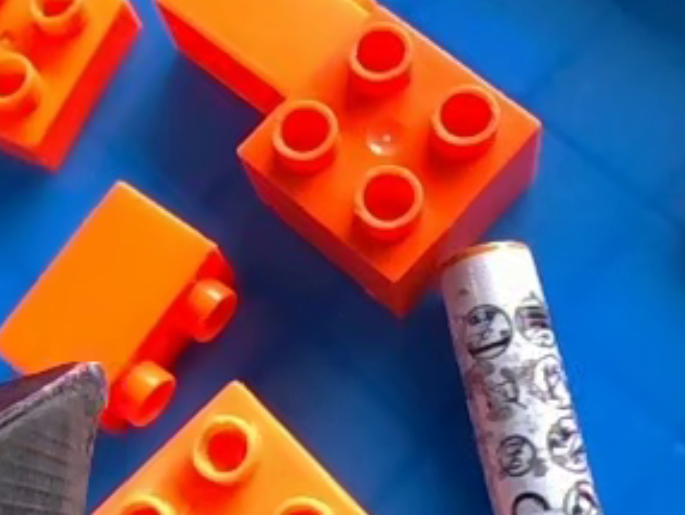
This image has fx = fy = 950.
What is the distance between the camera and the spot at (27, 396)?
around 3.3 inches
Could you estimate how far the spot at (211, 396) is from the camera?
around 5.8 inches
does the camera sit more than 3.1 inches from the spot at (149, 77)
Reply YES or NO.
YES
